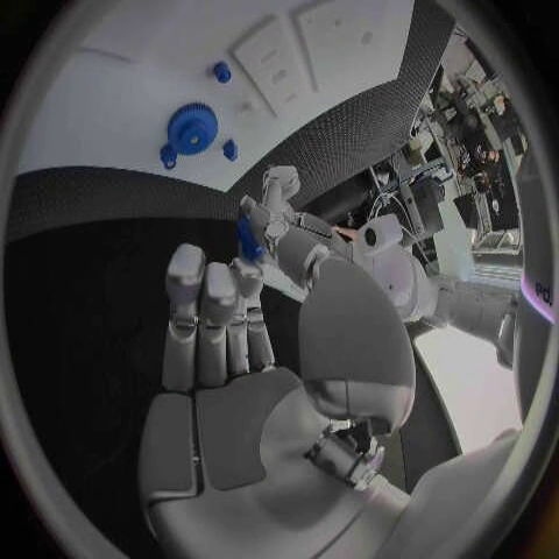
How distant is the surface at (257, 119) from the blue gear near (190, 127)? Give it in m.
0.098 meters.
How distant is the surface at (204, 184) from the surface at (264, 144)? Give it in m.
0.124 meters.
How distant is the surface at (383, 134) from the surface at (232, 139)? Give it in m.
0.419 meters.
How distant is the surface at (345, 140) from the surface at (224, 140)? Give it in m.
0.292 meters.
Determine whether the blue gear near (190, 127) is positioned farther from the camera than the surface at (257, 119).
No.
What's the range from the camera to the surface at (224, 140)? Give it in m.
0.186 meters.
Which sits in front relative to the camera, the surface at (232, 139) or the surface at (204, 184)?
The surface at (232, 139).
